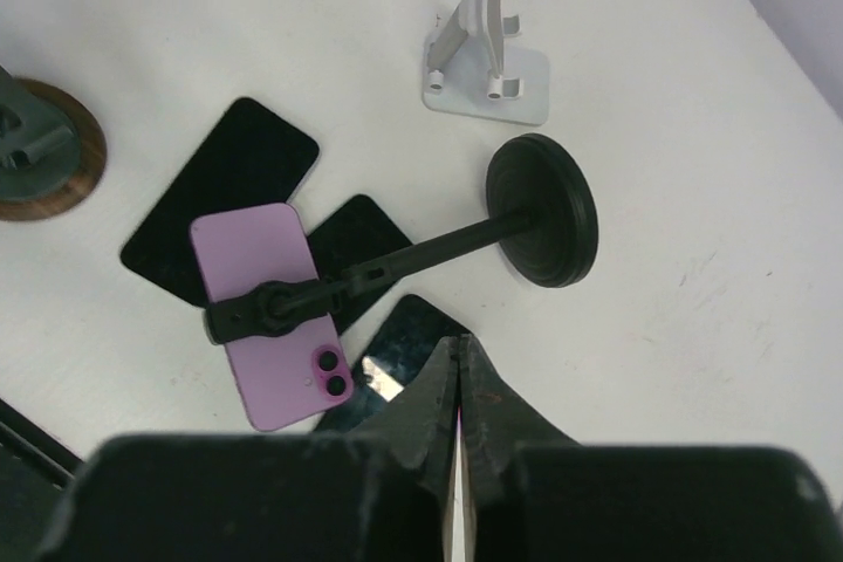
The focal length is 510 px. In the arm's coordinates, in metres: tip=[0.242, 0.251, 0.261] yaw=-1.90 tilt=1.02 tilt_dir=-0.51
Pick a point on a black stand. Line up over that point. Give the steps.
Black stand: at (542, 225)
Where the gripper would land: (373, 344)
Gap right in the image ≈ 0.107 m
Gap up in the image ≈ 0.082 m
Image right, in the arm's axes = (cos(yaw), sin(yaw)) = (cos(-1.90), sin(-1.90)) = (-0.323, -0.946)
Image up, in the arm's axes = (-sin(yaw), cos(yaw)) = (0.946, -0.323)
Move = gap right * image right + gap up * image up = 0.107 * (-0.323, -0.946) + 0.082 * (0.946, -0.323) = (0.043, -0.128) m
New position = tip + move = (0.242, 0.251) + (0.043, -0.128) = (0.285, 0.123) m
Length of the move = sqrt(0.043^2 + (-0.128)^2) = 0.135 m
Lined up before moving (within 0.02 m)? 0.135 >= 0.02, so no
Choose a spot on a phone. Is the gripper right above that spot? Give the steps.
Phone: at (386, 368)
Where the gripper would land: (373, 344)
Gap right in the image ≈ 0.010 m
Gap up in the image ≈ -0.018 m
Image right, in the arm's axes = (cos(yaw), sin(yaw)) = (cos(-1.90), sin(-1.90)) = (-0.323, -0.946)
Image up, in the arm's axes = (-sin(yaw), cos(yaw)) = (0.946, -0.323)
Move = gap right * image right + gap up * image up = 0.010 * (-0.323, -0.946) + (-0.018) * (0.946, -0.323) = (-0.020, -0.004) m
New position = tip + move = (0.242, 0.251) + (-0.020, -0.004) = (0.222, 0.247) m
Length of the move = sqrt((-0.020)^2 + (-0.004)^2) = 0.02040 m
Lined up (within 0.02 m)? 0.02040 >= 0.02, so no
